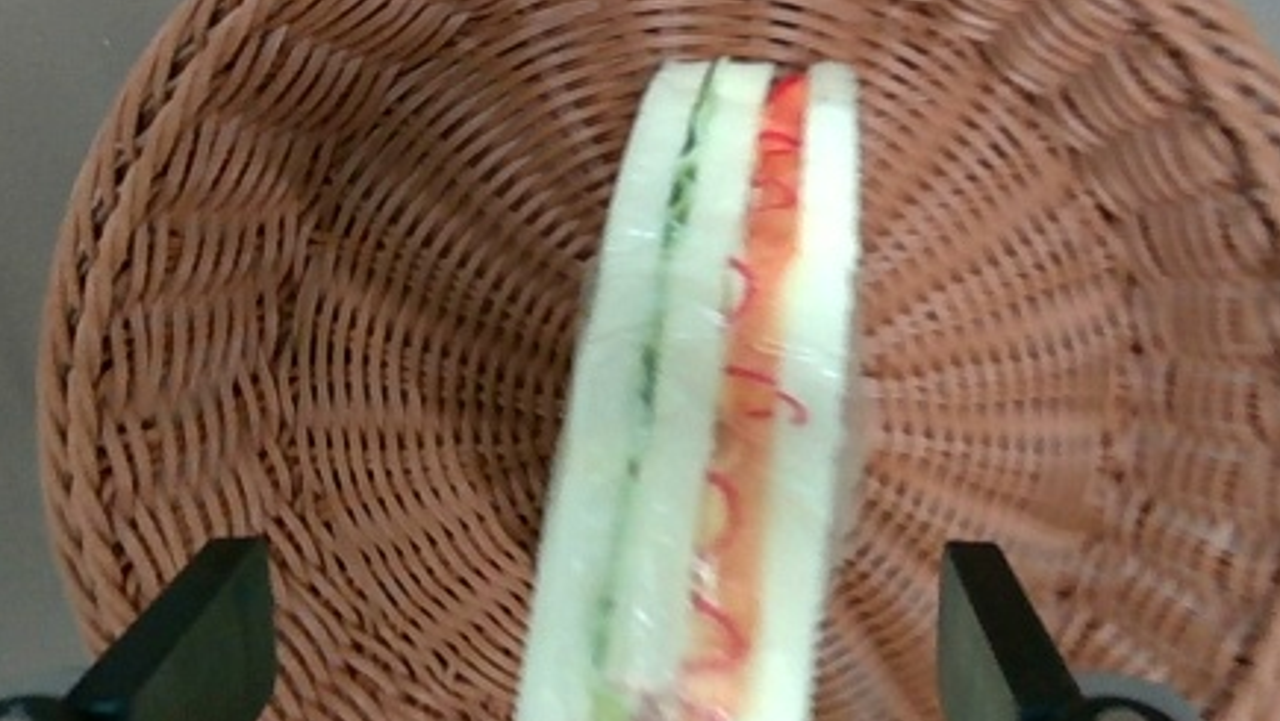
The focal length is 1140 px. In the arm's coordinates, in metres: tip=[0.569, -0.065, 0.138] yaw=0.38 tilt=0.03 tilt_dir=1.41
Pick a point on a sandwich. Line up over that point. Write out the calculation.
Sandwich: pixel (707, 445)
Going straight down, the gripper lands at: (624, 470)
Gap right in the picture ≈ 0.014 m
Gap up in the picture ≈ 0.002 m
Picture right, in the arm's axes = (cos(yaw), sin(yaw)) = (cos(0.38), sin(0.38)) = (0.929, 0.371)
Picture up, in the arm's axes = (-sin(yaw), cos(yaw)) = (-0.371, 0.929)
Move = gap right × picture right + gap up × picture up = 0.014 × (0.929, 0.371) + 0.002 × (-0.371, 0.929) = (0.012, 0.007) m
New position = tip + move = (0.569, -0.065) + (0.012, 0.007) = (0.581, -0.058) m
Length of the move = √(0.012² + 0.007²) = 0.014 m
Lined up before the move (within 0.02 m)? 0.014 < 0.02, so yes
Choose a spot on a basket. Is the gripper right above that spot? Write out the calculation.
Basket: pixel (313, 207)
Going straight down, the gripper lands at: (624, 470)
Gap right in the picture ≈ -0.082 m
Gap up in the picture ≈ 0.033 m
Picture right, in the arm's axes = (cos(yaw), sin(yaw)) = (cos(0.38), sin(0.38)) = (0.929, 0.371)
Picture up, in the arm's axes = (-sin(yaw), cos(yaw)) = (-0.371, 0.929)
Move = gap right × picture right + gap up × picture up = -0.082 × (0.929, 0.371) + 0.033 × (-0.371, 0.929) = (-0.088, 0.000) m
New position = tip + move = (0.569, -0.065) + (-0.088, 0.000) = (0.481, -0.065) m
Length of the move = √((-0.088)² + 0.000²) = 0.088 m
Lined up (within 0.02 m)? 0.088 ≥ 0.02, so no
